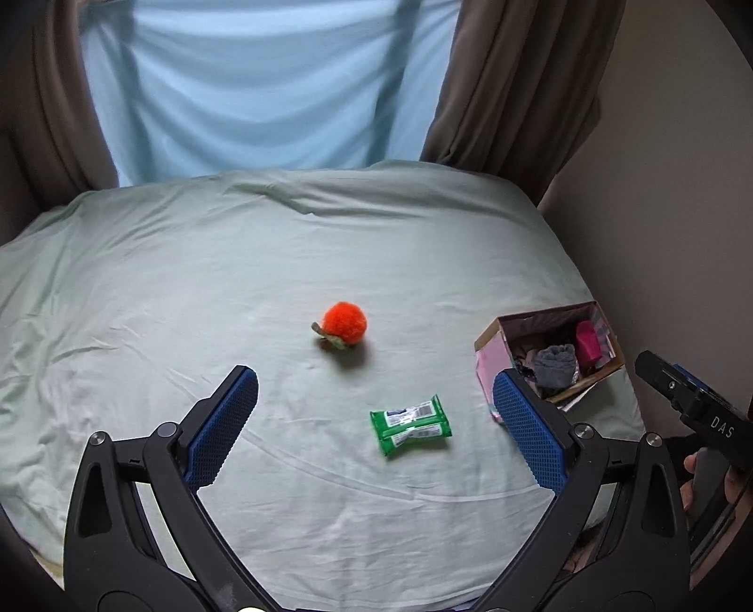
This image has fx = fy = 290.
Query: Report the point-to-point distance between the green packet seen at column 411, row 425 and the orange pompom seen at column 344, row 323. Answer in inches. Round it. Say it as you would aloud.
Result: Seven inches
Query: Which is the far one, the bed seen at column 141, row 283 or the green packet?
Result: The bed
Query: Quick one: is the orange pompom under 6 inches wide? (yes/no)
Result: Yes
